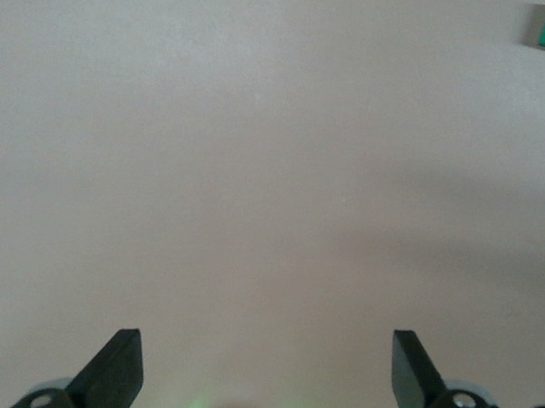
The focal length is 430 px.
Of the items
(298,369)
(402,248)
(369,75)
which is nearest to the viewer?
(369,75)

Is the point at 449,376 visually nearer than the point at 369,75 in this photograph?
No

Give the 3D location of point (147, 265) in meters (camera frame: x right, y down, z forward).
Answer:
(-0.195, 0.097, 0.682)

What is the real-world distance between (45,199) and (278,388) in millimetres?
480

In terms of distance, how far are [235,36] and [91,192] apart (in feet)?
1.051

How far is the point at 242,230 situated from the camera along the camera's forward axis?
0.648 meters

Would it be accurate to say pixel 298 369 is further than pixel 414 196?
Yes

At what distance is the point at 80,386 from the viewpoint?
11.9 cm

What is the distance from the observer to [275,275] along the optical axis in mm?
659

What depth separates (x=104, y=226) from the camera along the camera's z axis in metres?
0.675

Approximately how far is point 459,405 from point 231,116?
54.8cm

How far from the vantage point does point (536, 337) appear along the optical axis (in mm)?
630

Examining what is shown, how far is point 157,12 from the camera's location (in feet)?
1.931

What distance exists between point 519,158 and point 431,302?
0.805ft

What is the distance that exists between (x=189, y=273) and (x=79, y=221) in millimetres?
190

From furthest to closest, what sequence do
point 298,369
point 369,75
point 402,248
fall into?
point 298,369 → point 402,248 → point 369,75

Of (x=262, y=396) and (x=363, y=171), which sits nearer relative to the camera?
(x=363, y=171)

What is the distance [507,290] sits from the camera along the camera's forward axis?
24.36 inches

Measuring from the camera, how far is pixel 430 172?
59.3cm

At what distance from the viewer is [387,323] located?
0.655 meters

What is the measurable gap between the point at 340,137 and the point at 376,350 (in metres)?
0.340

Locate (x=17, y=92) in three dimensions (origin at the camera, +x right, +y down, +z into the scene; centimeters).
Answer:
(-37.6, -16.5, 64.1)

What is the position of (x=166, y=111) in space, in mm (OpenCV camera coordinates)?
(-152, -134, 620)
